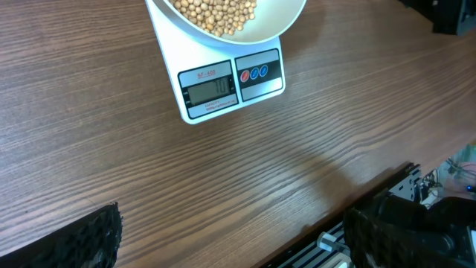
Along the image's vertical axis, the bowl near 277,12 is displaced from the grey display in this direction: up.
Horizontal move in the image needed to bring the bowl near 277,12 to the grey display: left.
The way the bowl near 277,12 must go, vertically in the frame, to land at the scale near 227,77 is down.
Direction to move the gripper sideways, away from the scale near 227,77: right.
